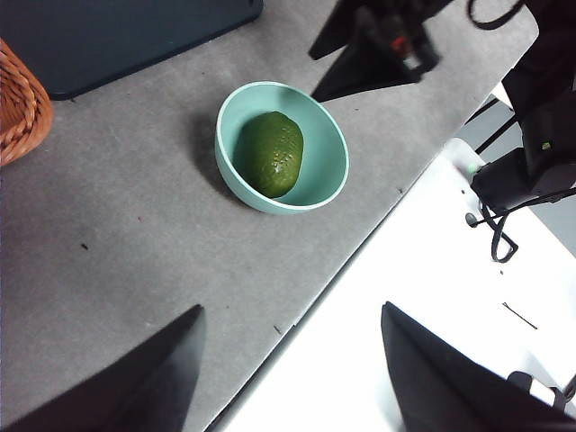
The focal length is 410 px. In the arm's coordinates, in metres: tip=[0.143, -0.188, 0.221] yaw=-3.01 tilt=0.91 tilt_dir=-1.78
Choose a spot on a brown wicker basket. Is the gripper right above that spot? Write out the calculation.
Brown wicker basket: pixel (27, 114)
Where the gripper would land: (181, 382)
Error right in the image: about -0.122 m
Error up in the image: about 0.139 m
Image right, in the arm's axes = (cos(yaw), sin(yaw)) = (cos(-3.01), sin(-3.01)) = (-0.991, -0.131)
Image up, in the arm's axes = (-sin(yaw), cos(yaw)) = (0.131, -0.991)
Move = error right * image right + error up * image up = -0.122 * (-0.991, -0.131) + 0.139 * (0.131, -0.991) = (0.139, -0.122) m
Target = tip + move = (0.143, -0.188) + (0.139, -0.122) = (0.282, -0.310) m
Distance to move = sqrt(0.139^2 + (-0.122)^2) = 0.185 m
Lined up (within 0.02 m)? 0.185 >= 0.02, so no
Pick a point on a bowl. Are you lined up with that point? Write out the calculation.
Bowl: pixel (322, 175)
Where the gripper would land: (181, 382)
Error right in the image: about 0.099 m
Error up in the image: about 0.176 m
Image right, in the arm's axes = (cos(yaw), sin(yaw)) = (cos(-3.01), sin(-3.01)) = (-0.991, -0.131)
Image up, in the arm's axes = (-sin(yaw), cos(yaw)) = (0.131, -0.991)
Move = error right * image right + error up * image up = 0.099 * (-0.991, -0.131) + 0.176 * (0.131, -0.991) = (-0.075, -0.187) m
Target = tip + move = (0.143, -0.188) + (-0.075, -0.187) = (0.068, -0.375) m
Distance to move = sqrt((-0.075)^2 + (-0.187)^2) = 0.201 m
Lined up (within 0.02 m)? 0.201 >= 0.02, so no
